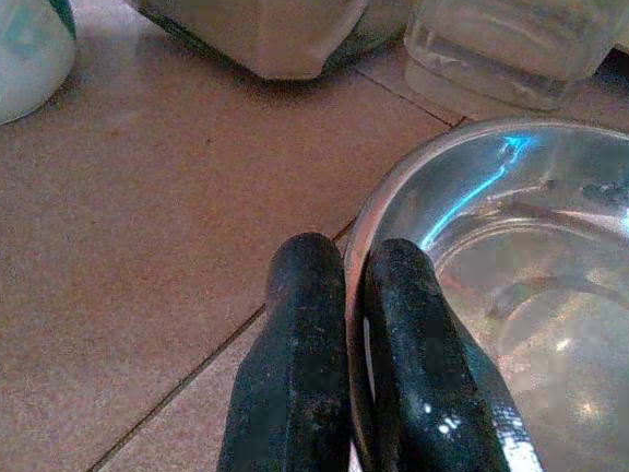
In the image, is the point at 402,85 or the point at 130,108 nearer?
the point at 130,108

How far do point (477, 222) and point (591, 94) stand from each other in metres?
0.114

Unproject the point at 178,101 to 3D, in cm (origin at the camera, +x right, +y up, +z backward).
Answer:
(-5.5, 5.5, -17.8)

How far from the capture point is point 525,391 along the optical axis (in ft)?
0.383

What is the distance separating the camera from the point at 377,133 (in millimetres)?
178

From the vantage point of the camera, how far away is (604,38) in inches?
6.73

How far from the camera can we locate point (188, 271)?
0.133 m

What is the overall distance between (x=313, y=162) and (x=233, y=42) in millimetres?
55

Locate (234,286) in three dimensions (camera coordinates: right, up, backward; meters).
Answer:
(-0.024, -0.015, -0.131)

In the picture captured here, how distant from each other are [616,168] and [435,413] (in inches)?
5.49

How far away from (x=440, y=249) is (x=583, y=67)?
105mm

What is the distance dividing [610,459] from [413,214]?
0.266 ft

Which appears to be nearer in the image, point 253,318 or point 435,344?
point 435,344

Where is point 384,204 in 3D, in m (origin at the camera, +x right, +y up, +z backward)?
(0.019, 0.008, -0.117)

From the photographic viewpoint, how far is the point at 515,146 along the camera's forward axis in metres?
0.148

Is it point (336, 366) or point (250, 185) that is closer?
point (336, 366)

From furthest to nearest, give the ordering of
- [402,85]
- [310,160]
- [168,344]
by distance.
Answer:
[402,85] > [310,160] > [168,344]

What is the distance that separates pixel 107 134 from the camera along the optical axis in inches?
6.43

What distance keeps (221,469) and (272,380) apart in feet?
0.040

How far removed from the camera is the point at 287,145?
0.169 meters

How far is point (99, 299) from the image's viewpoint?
0.412ft

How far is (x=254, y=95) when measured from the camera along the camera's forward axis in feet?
0.603

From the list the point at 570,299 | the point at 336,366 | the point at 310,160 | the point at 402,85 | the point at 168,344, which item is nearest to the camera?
the point at 336,366
